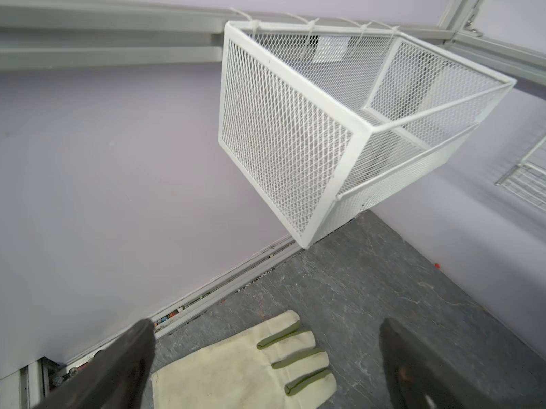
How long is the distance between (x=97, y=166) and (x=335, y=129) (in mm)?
219

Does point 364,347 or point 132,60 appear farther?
point 364,347

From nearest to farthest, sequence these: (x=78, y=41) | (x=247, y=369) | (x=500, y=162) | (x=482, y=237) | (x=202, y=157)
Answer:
1. (x=78, y=41)
2. (x=202, y=157)
3. (x=247, y=369)
4. (x=500, y=162)
5. (x=482, y=237)

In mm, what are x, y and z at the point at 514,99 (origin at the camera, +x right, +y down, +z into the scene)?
(403, -165, 404)

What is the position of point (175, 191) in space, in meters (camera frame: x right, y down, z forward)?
(-0.124, -0.016, 0.285)

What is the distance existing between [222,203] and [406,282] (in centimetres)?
43.9

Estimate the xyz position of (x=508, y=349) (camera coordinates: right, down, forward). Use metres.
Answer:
(0.452, 0.261, 0.468)

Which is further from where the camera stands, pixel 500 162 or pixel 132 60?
pixel 500 162

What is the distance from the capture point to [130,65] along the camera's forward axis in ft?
0.493

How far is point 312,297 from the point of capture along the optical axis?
1.503 feet

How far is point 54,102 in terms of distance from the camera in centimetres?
16.5

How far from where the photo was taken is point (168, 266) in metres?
0.366

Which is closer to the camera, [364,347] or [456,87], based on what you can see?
[456,87]

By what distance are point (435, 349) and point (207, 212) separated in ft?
1.546

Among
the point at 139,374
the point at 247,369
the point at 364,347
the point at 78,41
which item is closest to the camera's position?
the point at 139,374

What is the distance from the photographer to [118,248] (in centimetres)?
28.5

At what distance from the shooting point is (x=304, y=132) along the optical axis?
0.145 m

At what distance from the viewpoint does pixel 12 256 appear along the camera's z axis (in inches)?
8.35

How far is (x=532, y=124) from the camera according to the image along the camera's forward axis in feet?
1.314

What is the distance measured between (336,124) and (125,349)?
131 mm

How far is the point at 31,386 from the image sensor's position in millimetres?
291

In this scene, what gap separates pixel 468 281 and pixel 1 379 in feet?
2.780

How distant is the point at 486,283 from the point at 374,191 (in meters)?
0.532
